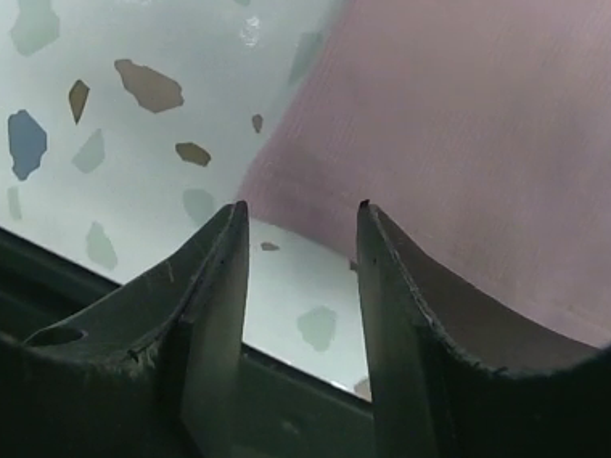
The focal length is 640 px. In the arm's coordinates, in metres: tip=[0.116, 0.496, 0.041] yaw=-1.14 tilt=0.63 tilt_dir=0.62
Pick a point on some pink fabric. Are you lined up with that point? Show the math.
Pink fabric: at (560, 77)
Where the gripper would land if it went straight down: (317, 180)
Gap right in the picture ≈ 0.063 m
Gap up in the picture ≈ 0.032 m
Picture right, in the arm's axes = (cos(yaw), sin(yaw)) = (cos(-1.14), sin(-1.14)) = (0.418, -0.909)
Picture up, in the arm's axes = (-sin(yaw), cos(yaw)) = (0.909, 0.418)
Move = gap right × picture right + gap up × picture up = 0.063 × (0.418, -0.909) + 0.032 × (0.909, 0.418) = (0.055, -0.044) m
Goal = tip + move = (0.116, 0.496) + (0.055, -0.044) = (0.171, 0.452) m
Distance to move = √(0.055² + (-0.044)²) = 0.070 m
Lined up (within 0.02 m)? 0.070 ≥ 0.02, so no
